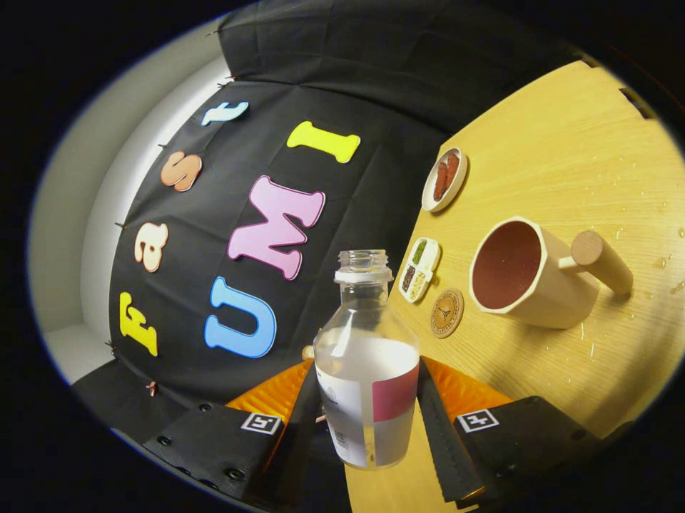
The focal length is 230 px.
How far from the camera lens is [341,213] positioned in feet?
2.656

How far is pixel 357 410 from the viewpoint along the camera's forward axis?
0.320ft

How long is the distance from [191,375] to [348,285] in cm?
110.3

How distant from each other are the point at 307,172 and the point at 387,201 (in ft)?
1.072

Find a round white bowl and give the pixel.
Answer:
(444, 179)

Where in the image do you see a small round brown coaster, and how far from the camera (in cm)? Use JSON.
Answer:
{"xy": [447, 312], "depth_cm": 36.2}

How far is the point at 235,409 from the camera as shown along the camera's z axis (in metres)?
0.068

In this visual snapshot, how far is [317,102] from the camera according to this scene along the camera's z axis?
0.877m

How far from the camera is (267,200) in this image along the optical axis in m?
0.814

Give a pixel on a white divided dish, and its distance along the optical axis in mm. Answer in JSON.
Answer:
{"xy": [422, 269], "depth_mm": 500}

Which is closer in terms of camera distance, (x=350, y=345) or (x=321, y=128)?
(x=350, y=345)

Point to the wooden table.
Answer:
(573, 157)

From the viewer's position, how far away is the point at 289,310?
0.776 m

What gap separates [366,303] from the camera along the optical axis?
118mm

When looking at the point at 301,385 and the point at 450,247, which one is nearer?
the point at 301,385

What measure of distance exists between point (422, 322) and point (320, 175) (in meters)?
0.682

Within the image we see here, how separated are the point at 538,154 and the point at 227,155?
3.495 ft

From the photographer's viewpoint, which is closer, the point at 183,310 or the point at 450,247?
the point at 450,247

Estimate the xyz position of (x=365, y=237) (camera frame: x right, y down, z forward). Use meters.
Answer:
(0.079, -0.075, 0.800)

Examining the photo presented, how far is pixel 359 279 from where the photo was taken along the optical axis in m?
0.116

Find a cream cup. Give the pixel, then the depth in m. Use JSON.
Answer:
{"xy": [526, 275], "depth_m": 0.173}

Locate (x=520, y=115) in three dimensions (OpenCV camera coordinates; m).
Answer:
(0.387, -0.388, 0.315)
